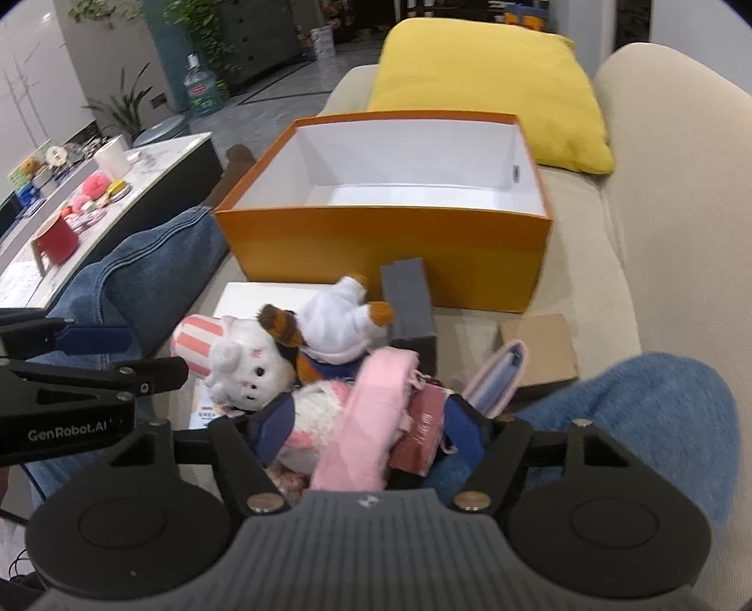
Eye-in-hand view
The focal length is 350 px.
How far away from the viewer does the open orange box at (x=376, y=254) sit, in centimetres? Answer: The open orange box at (x=376, y=254) lies at roughly 31.1 centimetres from the camera.
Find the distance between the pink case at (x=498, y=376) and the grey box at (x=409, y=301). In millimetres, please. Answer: In the real scene, the pink case at (x=498, y=376) and the grey box at (x=409, y=301) are separated by 108 millimetres, point to point.
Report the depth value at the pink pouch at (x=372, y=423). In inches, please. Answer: The pink pouch at (x=372, y=423) is at a depth of 6.7 inches.
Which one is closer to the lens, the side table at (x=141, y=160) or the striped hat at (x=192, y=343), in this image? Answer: When the side table at (x=141, y=160) and the striped hat at (x=192, y=343) are compared by distance to the camera, the closer is the striped hat.
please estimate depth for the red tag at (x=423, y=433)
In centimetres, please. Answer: Looking through the camera, the red tag at (x=423, y=433) is about 18.5 centimetres away.
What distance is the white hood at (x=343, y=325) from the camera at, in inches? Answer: The range from the camera to the white hood at (x=343, y=325) is 7.6 inches.
